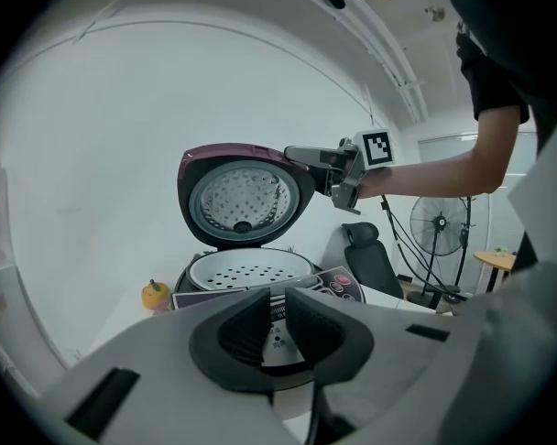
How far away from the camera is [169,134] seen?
0.367 m

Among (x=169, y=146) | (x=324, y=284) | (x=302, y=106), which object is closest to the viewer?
(x=324, y=284)

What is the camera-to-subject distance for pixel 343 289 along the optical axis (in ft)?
0.473

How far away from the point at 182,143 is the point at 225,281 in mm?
488

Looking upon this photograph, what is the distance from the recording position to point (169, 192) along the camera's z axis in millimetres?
397

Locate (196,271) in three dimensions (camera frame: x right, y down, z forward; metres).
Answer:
(-0.152, 0.091, 0.229)

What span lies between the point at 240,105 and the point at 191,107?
8.17 inches

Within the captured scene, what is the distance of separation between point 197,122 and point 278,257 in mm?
564

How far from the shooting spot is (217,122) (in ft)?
1.472

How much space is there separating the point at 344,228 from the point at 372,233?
0.764ft

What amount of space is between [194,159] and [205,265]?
21.1cm

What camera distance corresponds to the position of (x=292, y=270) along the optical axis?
316mm

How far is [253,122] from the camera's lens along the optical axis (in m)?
0.521

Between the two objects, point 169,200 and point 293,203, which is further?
point 169,200

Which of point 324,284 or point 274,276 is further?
point 274,276

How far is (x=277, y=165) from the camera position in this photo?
0.751 ft

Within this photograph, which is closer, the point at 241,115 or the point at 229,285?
the point at 229,285

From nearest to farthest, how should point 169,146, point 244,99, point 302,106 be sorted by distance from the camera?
1. point 169,146
2. point 244,99
3. point 302,106

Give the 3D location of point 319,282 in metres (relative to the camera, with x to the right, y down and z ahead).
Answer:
(0.047, 0.070, 0.150)

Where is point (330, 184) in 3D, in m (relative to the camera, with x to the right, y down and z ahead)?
(0.106, -0.078, 0.268)

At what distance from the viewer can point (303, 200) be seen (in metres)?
0.295

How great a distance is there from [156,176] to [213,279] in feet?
1.334

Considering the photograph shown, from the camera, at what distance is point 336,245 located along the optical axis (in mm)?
852
